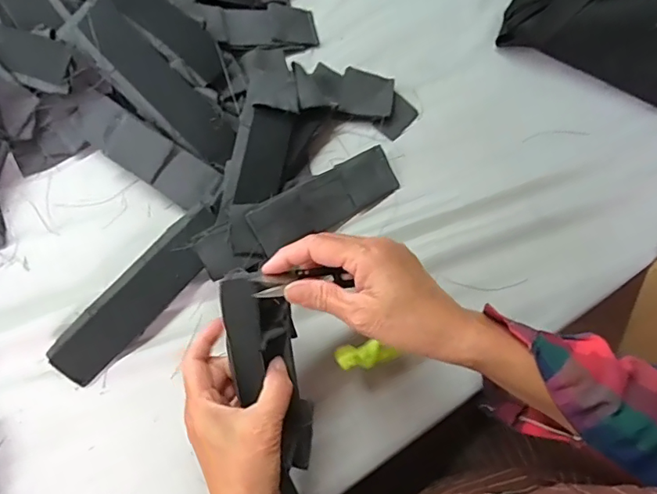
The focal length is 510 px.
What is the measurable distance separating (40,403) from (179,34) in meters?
0.35

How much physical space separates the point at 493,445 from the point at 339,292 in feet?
0.89

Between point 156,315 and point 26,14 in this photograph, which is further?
point 26,14

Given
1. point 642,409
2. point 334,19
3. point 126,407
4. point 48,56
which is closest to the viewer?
point 642,409

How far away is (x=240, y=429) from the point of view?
0.33 m

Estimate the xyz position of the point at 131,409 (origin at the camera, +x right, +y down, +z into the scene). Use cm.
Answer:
(-17.1, 14.2, 43.9)

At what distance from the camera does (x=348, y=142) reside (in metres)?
0.51

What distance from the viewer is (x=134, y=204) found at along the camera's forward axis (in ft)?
1.64

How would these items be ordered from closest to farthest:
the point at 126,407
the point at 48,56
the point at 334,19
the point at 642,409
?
the point at 642,409 < the point at 126,407 < the point at 48,56 < the point at 334,19

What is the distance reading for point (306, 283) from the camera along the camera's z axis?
1.123 feet

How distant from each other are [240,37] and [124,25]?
0.362 ft

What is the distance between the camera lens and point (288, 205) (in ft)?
1.48

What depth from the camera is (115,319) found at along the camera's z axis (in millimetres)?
446

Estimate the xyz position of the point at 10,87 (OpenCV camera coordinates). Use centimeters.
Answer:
(-29.7, -14.8, 49.2)

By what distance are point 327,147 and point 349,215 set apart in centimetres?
8.0

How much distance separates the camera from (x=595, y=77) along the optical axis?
0.52 metres

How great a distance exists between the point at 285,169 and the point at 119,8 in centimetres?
20.6

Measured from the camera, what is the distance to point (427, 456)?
0.50 m

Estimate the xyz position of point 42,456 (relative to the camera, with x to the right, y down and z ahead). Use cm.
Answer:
(-24.0, 17.7, 42.6)

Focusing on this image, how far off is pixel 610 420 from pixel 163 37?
1.561 feet

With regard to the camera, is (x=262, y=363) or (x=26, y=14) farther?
(x=26, y=14)

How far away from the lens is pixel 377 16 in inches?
21.90
